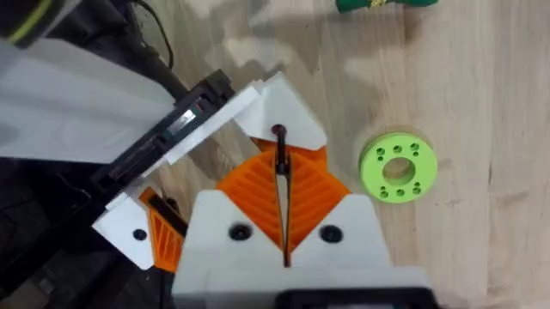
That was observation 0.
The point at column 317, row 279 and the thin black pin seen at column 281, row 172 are 8.3 cm apart.
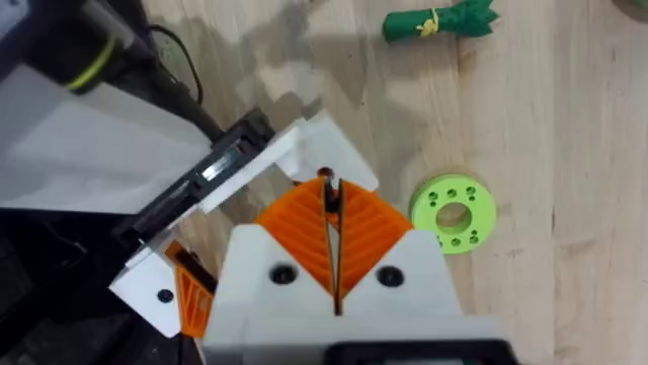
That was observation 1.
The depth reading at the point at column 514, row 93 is 36.7 cm.
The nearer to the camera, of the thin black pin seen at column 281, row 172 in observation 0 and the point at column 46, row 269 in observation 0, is the thin black pin seen at column 281, row 172 in observation 0.
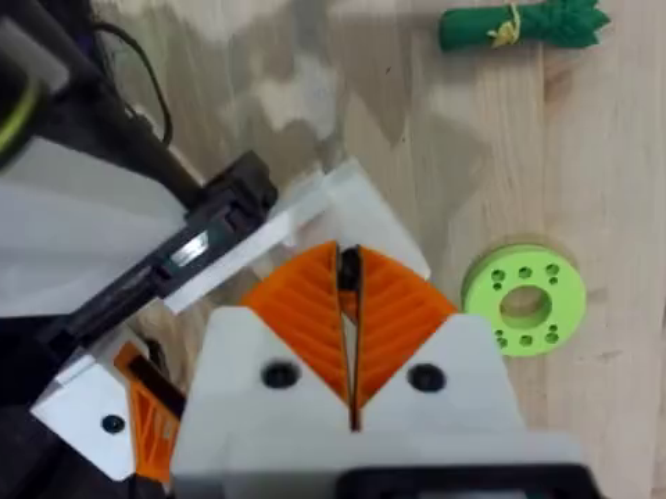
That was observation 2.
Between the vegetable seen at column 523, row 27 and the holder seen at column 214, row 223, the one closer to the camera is the holder.
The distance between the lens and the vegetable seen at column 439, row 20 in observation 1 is 33.0 cm.
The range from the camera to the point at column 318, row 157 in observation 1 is 21.1 cm.
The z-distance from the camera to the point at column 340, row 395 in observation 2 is 13.4 cm.
